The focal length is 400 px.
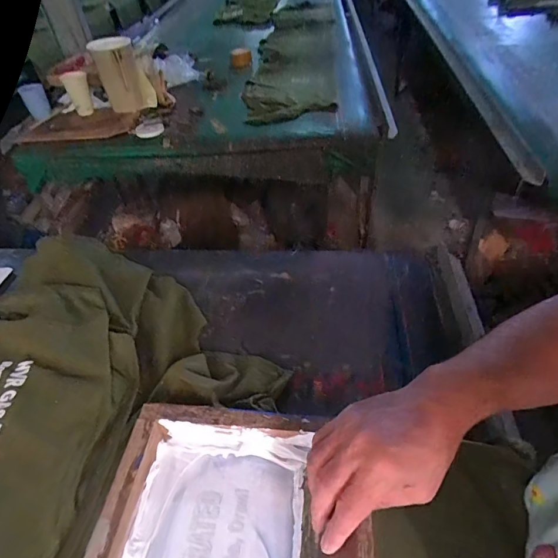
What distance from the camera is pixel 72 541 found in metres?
0.43

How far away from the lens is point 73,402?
0.54 metres

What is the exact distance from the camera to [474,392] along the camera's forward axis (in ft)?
1.19

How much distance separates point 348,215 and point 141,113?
2.868ft

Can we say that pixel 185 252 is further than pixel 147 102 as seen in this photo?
No

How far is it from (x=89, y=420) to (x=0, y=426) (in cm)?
12.1

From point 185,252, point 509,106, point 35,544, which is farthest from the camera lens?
point 509,106

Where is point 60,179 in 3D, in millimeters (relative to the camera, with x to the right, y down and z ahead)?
(-773, -353, 1431)

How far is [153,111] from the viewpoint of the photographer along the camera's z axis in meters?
1.43

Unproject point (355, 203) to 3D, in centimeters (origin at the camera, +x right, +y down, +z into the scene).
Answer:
(29.1, -28.6, 153.3)

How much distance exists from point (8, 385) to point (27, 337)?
8.7 centimetres

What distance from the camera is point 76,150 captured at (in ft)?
4.48

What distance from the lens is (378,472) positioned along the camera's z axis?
1.055 ft

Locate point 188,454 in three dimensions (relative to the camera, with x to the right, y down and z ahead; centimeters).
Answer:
(-11.2, 21.8, 50.0)

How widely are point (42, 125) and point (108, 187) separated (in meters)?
0.30

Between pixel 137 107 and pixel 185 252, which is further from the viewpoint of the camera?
pixel 137 107

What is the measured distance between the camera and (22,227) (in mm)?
2368

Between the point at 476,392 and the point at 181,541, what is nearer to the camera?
the point at 476,392

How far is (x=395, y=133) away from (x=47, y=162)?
1223mm

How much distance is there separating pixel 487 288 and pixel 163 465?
75.64 inches

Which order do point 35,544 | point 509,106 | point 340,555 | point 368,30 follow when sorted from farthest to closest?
point 368,30
point 509,106
point 35,544
point 340,555

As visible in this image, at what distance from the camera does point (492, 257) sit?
6.249 feet

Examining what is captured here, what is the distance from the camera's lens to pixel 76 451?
0.50m
